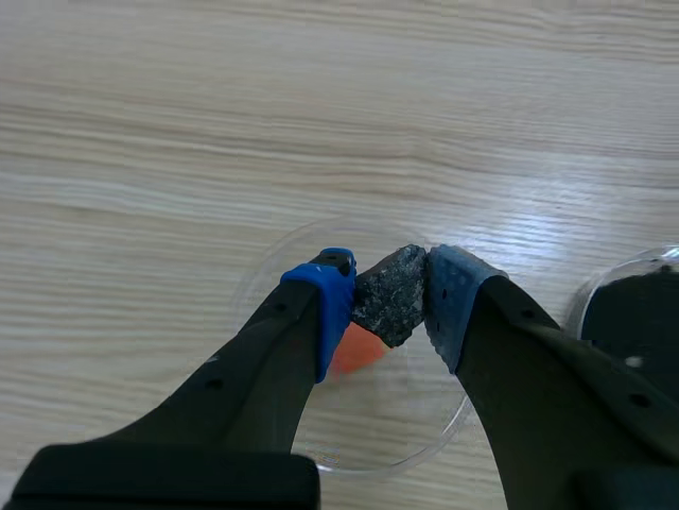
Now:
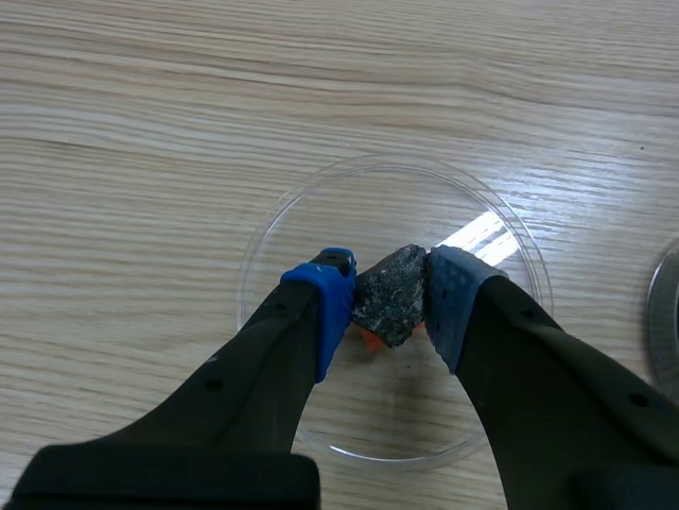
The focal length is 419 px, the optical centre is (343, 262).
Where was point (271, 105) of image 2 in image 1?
[255, 175]
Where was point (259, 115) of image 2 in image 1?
[245, 183]
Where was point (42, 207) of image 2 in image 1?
[62, 262]
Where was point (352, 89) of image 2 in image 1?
[322, 162]
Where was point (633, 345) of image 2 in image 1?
hidden
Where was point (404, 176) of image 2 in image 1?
[365, 233]
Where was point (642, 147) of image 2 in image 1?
[558, 206]
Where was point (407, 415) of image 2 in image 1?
[369, 433]
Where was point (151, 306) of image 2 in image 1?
[154, 345]
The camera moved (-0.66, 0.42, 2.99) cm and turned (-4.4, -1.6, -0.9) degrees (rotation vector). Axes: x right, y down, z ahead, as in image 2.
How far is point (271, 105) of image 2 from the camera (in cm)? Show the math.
In image 1: (255, 175)
Lens distortion: small
Without the rotation = (255, 175) rotated by (4.4, 1.6, 0.9) degrees = (267, 140)
Disparity in y = 140 − 105 = 35 px
Pixels from centre = 140 − 262 = -122 px
Depth = (focal length × move down − pixels from centre × move ahead) ÷ disparity = (419 × 0.42 − (-122) × 2.99) ÷ 35 = (175.98 − (-364.78)) ÷ 35 = 540.76 ÷ 35 = 15.5 cm
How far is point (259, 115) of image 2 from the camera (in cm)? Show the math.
In image 1: (245, 183)
Lens distortion: small
Without the rotation = (245, 183) rotated by (4.4, 1.6, 0.9) degrees = (257, 148)
Disparity in y = 148 − 115 = 33 px
Pixels from centre = 148 − 262 = -114 px
Depth = (focal length × move down − pixels from centre × move ahead) ÷ disparity = (419 × 0.42 − (-114) × 2.99) ÷ 33 = (175.98 − (-340.86)) ÷ 33 = 516.84 ÷ 33 = 15.7 cm
